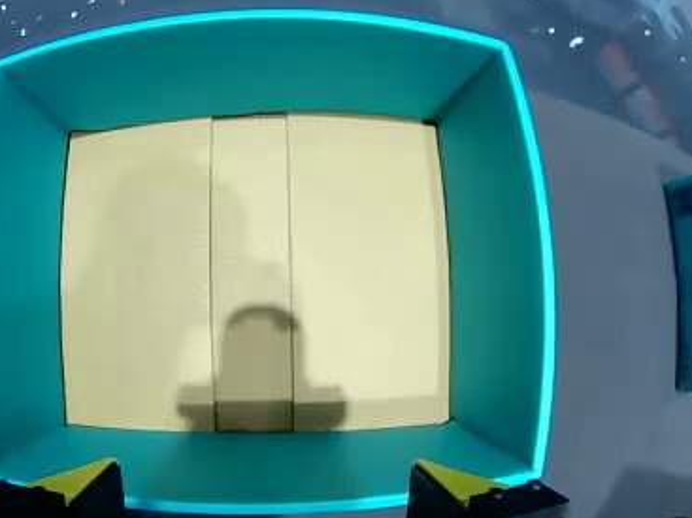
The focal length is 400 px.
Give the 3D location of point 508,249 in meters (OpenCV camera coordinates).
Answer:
(0.115, -0.010, 0.267)

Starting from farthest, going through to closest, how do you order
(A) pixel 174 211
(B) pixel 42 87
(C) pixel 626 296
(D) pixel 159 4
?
(C) pixel 626 296
(D) pixel 159 4
(A) pixel 174 211
(B) pixel 42 87

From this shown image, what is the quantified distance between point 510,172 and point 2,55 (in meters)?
0.564

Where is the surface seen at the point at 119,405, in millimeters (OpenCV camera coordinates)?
(-194, 123, 288)

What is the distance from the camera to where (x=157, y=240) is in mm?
314

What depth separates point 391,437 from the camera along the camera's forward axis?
0.295 meters

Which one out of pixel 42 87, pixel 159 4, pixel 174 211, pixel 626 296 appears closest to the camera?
pixel 42 87

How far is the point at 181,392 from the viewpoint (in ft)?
0.984

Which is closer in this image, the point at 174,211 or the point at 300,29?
the point at 300,29

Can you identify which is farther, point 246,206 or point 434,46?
point 246,206

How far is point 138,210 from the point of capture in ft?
1.030

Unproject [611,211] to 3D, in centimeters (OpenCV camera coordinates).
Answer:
(33.7, -7.3, 42.2)

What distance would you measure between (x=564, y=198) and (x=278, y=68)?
33.0 cm

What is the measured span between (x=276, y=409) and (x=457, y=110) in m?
0.305

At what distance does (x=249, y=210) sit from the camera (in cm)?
33.2

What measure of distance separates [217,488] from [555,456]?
367 mm

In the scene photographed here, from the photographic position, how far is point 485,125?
0.288 meters

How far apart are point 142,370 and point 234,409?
87 millimetres

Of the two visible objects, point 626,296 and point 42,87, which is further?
point 626,296

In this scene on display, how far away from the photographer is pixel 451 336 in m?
0.349

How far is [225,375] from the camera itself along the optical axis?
1.013ft

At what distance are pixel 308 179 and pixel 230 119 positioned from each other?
0.300 feet

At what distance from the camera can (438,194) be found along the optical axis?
1.203 ft
